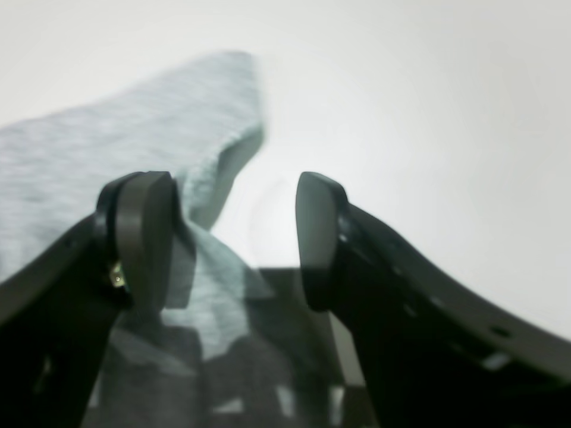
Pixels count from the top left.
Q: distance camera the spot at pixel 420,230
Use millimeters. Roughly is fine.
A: The spot at pixel 420,230 is at a depth of 113 mm.
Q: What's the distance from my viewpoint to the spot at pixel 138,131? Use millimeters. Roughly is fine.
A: Along the camera's viewing axis, the spot at pixel 138,131 is 106 mm out.
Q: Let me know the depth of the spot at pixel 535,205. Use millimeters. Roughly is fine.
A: Seen from the camera, the spot at pixel 535,205 lies at a depth of 112 mm.
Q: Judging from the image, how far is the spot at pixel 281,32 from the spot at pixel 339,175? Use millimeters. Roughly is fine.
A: The spot at pixel 281,32 and the spot at pixel 339,175 sit about 58 mm from each other.
